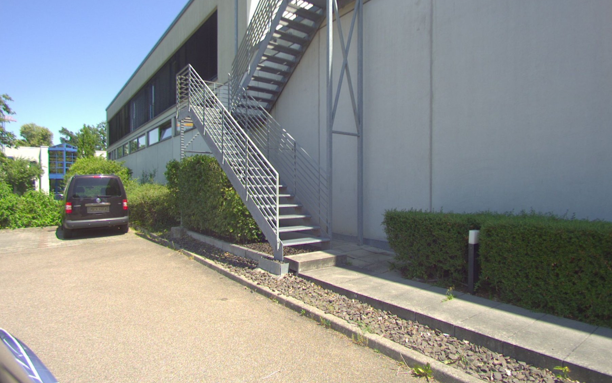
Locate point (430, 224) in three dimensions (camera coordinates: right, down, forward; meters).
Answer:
(1.58, 0.40, 4.37)

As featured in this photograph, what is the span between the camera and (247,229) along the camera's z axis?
677 centimetres

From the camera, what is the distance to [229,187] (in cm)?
700

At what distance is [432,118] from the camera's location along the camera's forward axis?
5.67m

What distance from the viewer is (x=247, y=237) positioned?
6.77 metres

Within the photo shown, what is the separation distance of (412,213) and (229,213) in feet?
11.2

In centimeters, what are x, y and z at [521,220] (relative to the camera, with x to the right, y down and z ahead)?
(250, 33, 403)

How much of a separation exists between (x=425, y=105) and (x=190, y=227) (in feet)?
19.4

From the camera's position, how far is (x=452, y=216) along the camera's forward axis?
4.40m

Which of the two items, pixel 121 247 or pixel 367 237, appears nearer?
pixel 367 237

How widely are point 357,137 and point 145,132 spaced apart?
60.0 feet

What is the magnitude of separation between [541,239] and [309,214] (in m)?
3.64

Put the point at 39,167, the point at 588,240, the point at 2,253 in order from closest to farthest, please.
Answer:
1. the point at 588,240
2. the point at 2,253
3. the point at 39,167

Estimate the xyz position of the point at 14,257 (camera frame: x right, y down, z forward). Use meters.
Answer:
(-6.50, 1.43, 7.32)

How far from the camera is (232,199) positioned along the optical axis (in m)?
6.55

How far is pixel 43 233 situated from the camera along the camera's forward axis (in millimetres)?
11326

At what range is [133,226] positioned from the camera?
11.9 metres

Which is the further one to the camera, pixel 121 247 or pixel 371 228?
pixel 121 247

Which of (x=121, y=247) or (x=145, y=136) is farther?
(x=145, y=136)

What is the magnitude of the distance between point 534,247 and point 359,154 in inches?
143

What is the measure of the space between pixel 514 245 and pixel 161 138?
1925 cm

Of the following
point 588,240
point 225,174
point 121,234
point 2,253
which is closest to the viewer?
point 588,240

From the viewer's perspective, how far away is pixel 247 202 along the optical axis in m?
6.00
